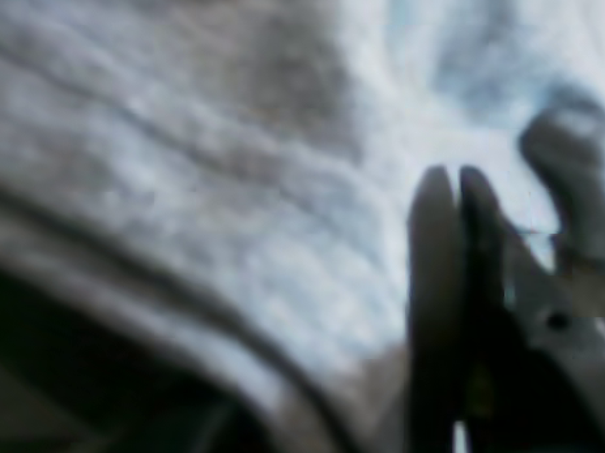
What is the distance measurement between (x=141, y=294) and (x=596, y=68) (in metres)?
0.194

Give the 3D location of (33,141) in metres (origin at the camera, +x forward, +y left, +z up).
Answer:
(0.093, 0.032, 0.010)

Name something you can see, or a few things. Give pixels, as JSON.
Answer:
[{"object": "t-shirt", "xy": [92, 35]}]

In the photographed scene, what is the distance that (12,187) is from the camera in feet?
0.302

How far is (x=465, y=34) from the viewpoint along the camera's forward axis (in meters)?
0.207

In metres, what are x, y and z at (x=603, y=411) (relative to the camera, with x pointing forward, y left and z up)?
(0.066, -0.030, -0.018)

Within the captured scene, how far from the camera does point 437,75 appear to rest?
0.689ft

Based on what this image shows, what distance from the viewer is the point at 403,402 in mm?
95

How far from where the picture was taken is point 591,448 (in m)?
0.066

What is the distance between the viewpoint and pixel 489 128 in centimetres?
23.3

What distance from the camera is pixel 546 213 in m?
0.257

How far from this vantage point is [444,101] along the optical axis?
21.7cm
